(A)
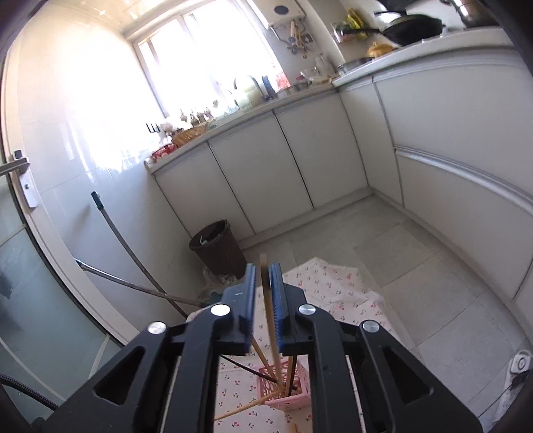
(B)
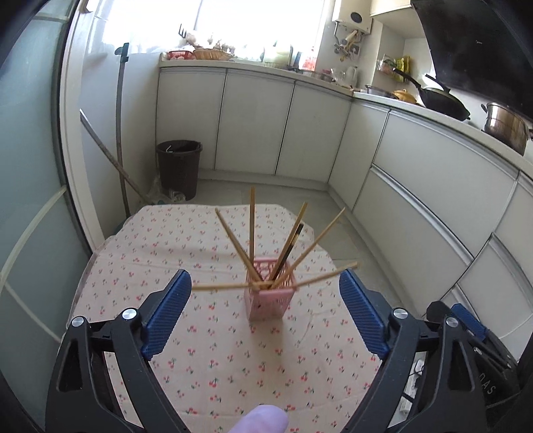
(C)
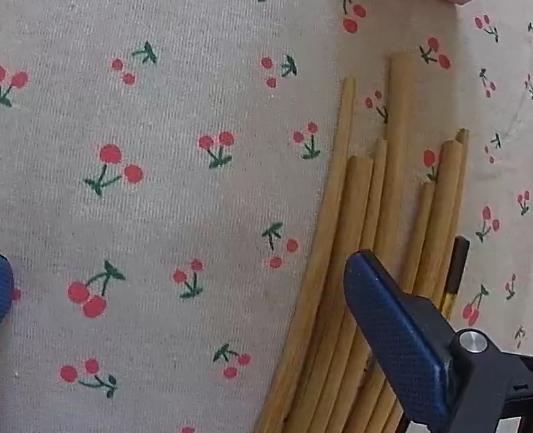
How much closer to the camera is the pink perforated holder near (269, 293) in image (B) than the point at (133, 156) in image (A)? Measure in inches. 26.4 inches.
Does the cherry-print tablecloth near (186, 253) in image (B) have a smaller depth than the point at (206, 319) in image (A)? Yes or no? No.
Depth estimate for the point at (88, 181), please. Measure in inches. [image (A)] About 23.5 inches.
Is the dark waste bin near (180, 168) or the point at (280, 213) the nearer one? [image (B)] The point at (280, 213).
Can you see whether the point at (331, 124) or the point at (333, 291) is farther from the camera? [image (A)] The point at (331, 124).
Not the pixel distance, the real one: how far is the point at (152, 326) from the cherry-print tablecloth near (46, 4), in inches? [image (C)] About 4.1 inches.
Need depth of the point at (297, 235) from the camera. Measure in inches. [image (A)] About 50.3 inches.
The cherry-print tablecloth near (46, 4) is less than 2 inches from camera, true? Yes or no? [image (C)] No.
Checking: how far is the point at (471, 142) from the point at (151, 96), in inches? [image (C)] About 5.1 inches.
